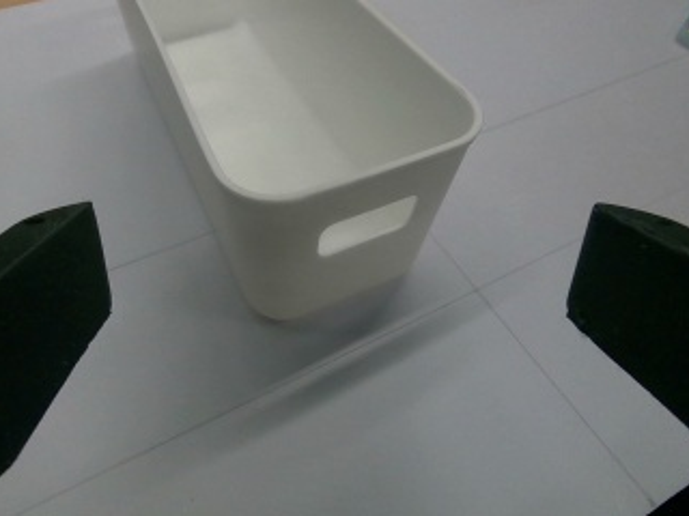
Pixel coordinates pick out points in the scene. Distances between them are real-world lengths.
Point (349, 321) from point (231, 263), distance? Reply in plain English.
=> Approximately 0.062 m.
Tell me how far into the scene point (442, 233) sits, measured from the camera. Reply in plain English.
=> Approximately 0.257 m.
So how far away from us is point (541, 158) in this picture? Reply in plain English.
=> It's about 0.296 m away.
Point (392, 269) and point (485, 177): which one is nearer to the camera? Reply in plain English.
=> The closer one is point (392, 269).
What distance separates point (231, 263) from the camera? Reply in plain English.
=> Approximately 0.215 m.
